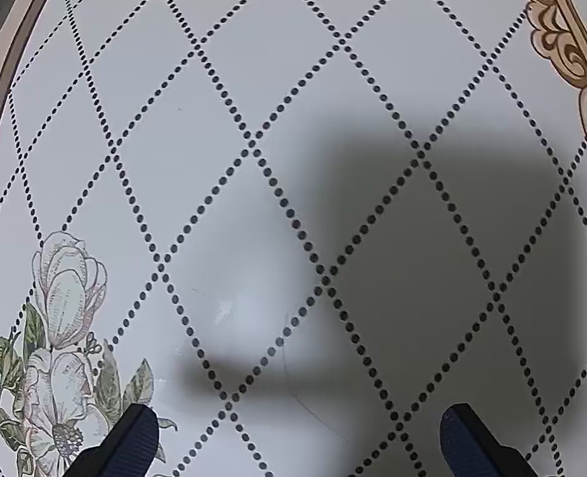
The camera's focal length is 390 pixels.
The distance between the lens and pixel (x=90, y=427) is 15.9 cm.
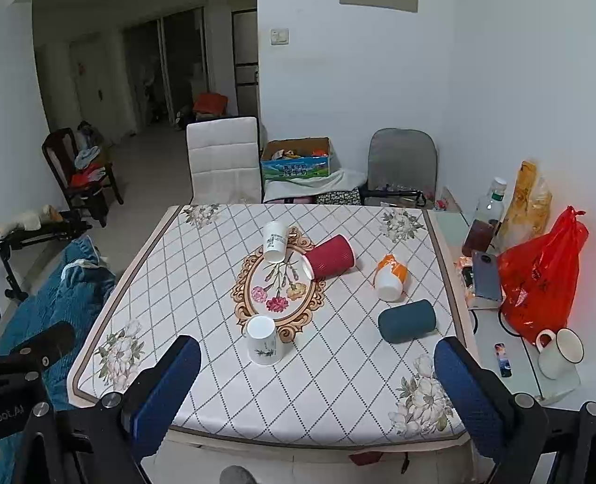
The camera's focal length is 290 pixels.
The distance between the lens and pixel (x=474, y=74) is 88.9 cm.
